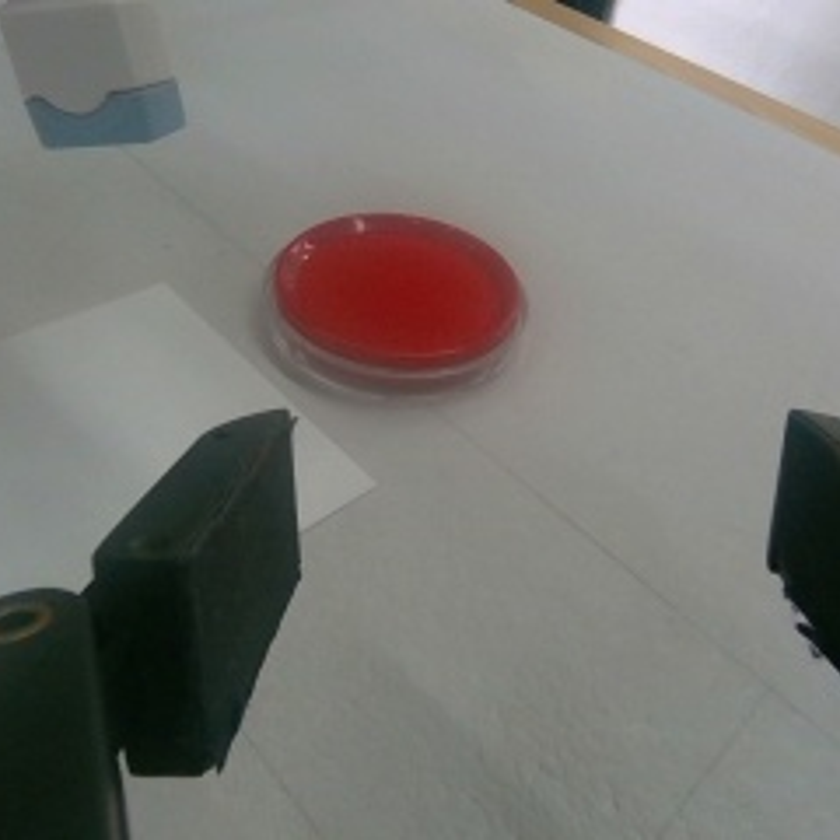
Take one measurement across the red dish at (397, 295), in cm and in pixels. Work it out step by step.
Actual span ≈ 7.4 cm
Edge pixels: (274, 299), (523, 299)
Span in the image = 523 - 274 = 249 px
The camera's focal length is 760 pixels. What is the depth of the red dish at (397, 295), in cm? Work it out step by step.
Depth = focal length × actual span / span in the image = 760 × 7.4 / 249 = 22.6 cm
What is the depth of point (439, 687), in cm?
15.8
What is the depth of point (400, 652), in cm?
16.3
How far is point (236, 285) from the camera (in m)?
0.244
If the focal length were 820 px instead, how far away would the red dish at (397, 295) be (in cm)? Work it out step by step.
Depth = focal length × actual span / span in the image = 820 × 7.4 / 249 = 24.4 cm
